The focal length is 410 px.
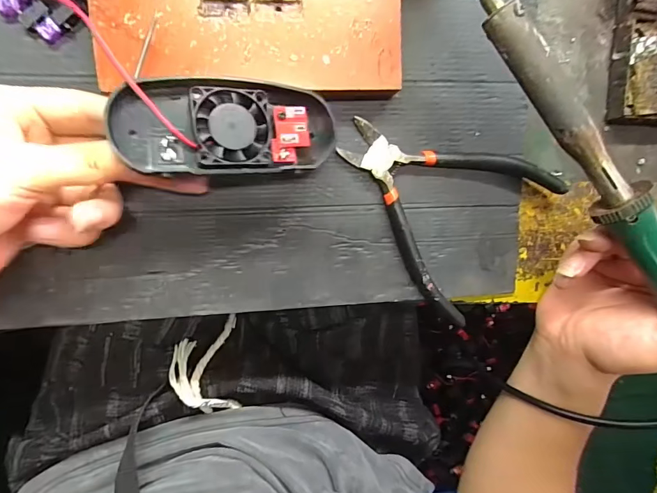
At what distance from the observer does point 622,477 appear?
1.24 m

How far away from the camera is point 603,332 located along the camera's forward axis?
241mm

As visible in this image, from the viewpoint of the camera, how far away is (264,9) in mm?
233

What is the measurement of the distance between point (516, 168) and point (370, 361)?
0.22 m

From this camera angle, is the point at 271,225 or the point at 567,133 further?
the point at 271,225

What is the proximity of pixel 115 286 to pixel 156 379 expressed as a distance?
0.426 ft

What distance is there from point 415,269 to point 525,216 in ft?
0.31

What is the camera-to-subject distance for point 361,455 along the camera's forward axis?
1.205ft

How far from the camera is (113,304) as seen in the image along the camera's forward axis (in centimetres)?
26.1

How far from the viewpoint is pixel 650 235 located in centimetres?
21.2

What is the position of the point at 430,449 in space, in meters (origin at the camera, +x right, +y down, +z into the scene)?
(0.106, 0.211, 0.418)

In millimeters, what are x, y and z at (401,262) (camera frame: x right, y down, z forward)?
(51, 11, 279)

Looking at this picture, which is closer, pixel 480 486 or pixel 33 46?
pixel 33 46

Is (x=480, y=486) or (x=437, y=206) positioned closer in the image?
(x=437, y=206)

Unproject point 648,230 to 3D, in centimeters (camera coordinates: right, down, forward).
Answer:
(17.1, -0.9, 21.0)

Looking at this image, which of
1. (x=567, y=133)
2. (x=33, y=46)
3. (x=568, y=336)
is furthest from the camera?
(x=568, y=336)

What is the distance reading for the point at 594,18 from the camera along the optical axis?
0.27 metres

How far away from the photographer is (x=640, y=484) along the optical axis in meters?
1.22

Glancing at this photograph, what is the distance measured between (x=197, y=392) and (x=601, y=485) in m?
1.54

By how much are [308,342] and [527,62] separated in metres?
0.28

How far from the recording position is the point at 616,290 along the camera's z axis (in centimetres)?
26.5

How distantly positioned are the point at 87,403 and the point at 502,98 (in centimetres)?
40.5

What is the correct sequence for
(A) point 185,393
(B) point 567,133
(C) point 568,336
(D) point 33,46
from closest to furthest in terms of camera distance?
1. (B) point 567,133
2. (D) point 33,46
3. (C) point 568,336
4. (A) point 185,393
